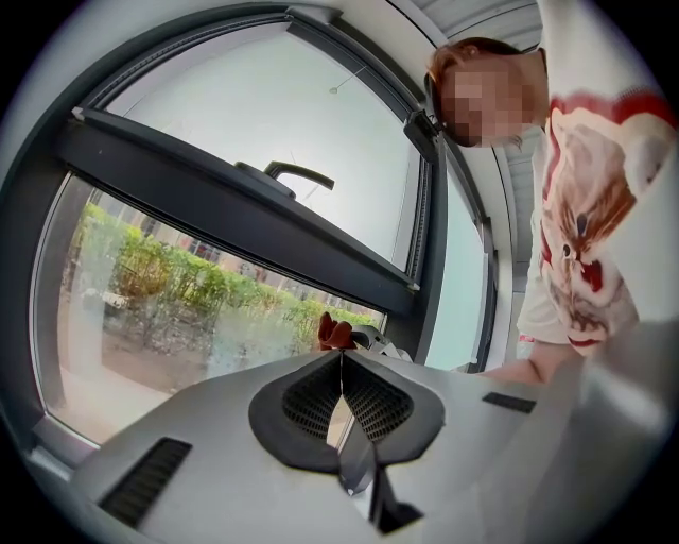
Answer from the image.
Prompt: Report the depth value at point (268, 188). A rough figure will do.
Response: 20 cm.

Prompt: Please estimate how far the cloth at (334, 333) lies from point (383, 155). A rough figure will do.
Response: 55 cm.

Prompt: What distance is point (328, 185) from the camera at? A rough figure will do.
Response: 26 cm.

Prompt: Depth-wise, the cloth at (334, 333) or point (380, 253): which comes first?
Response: The cloth at (334, 333).

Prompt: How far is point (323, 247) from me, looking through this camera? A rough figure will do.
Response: 26 cm.

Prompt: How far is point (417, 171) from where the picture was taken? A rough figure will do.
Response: 50 cm.

